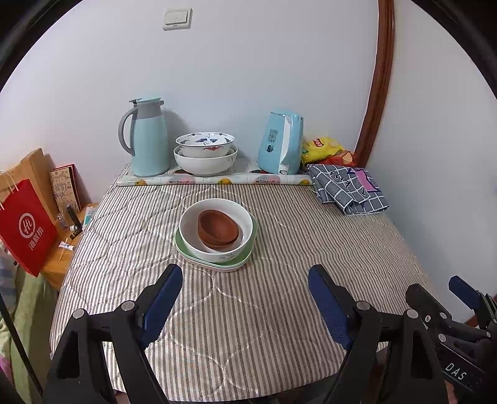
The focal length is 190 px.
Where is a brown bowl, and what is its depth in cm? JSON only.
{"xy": [217, 228], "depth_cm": 32.7}
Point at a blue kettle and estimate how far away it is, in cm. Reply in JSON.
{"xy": [281, 143], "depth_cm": 53.6}
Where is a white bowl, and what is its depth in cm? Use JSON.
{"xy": [245, 218], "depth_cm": 33.6}
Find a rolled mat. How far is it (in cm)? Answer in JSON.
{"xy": [214, 180], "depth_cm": 52.3}
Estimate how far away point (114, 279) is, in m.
0.273
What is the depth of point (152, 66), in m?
0.424
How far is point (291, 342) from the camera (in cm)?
23.8
